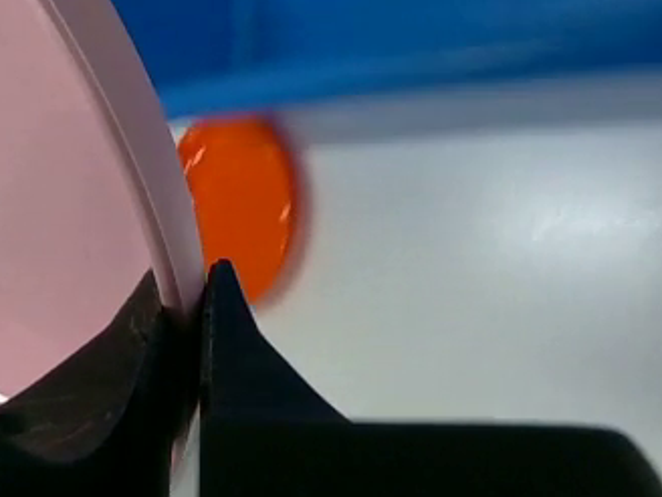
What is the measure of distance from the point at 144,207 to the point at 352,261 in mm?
402

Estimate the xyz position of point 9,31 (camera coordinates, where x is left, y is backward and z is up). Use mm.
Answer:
(59, -136, 39)

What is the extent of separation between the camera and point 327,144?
20.75 inches

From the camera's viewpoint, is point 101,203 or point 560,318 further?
point 560,318

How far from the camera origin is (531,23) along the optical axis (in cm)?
41.9

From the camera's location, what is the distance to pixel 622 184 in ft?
1.292

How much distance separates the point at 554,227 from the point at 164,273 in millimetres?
330

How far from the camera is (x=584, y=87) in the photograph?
40.5cm

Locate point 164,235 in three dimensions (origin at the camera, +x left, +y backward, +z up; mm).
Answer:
(25, -116, 2)

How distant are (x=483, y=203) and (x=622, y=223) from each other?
7.6 cm

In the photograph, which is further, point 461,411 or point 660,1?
point 461,411

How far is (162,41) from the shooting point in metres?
0.529

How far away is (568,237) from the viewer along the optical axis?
0.413 metres

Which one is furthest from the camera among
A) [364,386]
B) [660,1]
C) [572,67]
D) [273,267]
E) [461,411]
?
[273,267]

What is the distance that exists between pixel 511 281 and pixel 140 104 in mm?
347

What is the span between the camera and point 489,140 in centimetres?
44.2

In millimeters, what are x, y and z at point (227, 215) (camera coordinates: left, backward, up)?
(79, -593, 25)

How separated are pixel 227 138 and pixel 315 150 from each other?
0.088m

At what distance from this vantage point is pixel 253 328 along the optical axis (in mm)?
107

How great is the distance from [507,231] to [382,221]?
85mm

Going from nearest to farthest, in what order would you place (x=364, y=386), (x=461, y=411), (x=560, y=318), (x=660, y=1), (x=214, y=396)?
(x=214, y=396)
(x=660, y=1)
(x=560, y=318)
(x=461, y=411)
(x=364, y=386)

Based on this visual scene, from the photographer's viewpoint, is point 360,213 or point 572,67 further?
point 360,213

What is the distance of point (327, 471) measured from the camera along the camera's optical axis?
3.3 centimetres
